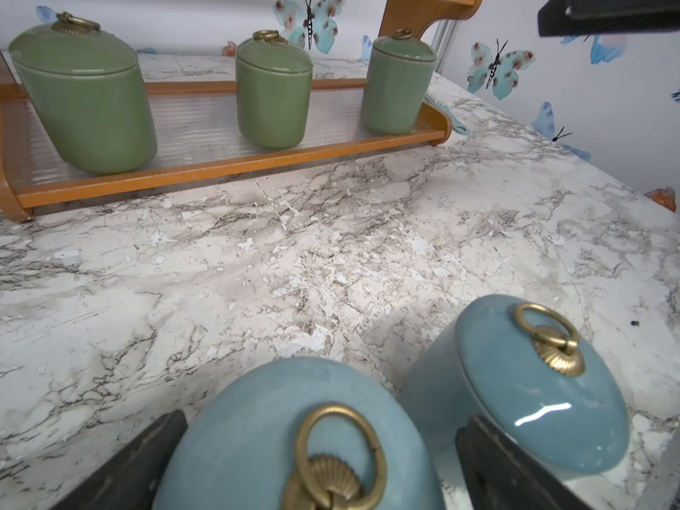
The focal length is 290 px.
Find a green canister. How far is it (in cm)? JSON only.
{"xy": [79, 72], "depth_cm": 18.7}
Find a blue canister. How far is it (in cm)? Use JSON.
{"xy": [305, 440], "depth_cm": 7.3}
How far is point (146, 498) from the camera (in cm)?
7.6
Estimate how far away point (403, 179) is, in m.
0.357
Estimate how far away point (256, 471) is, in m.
0.070
